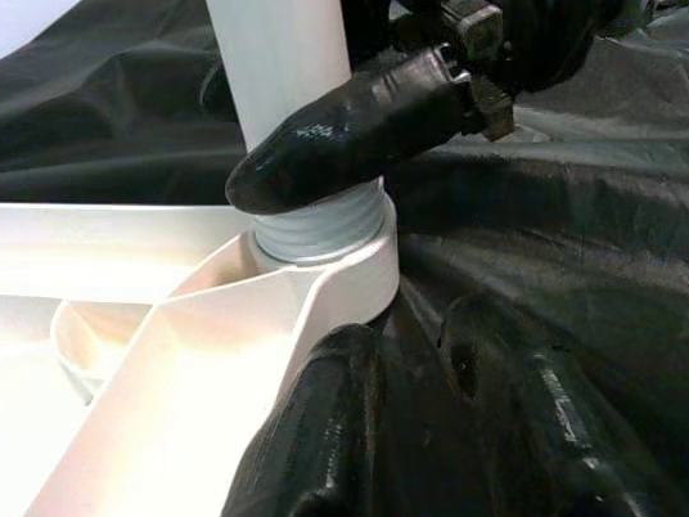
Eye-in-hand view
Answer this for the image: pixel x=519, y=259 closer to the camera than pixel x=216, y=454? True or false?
false

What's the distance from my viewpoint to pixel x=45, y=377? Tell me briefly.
I'd say 18.8 centimetres.

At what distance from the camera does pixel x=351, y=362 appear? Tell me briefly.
Somewhere near 8.0 centimetres.

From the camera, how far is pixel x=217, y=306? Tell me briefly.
Roughly 17.0 centimetres.

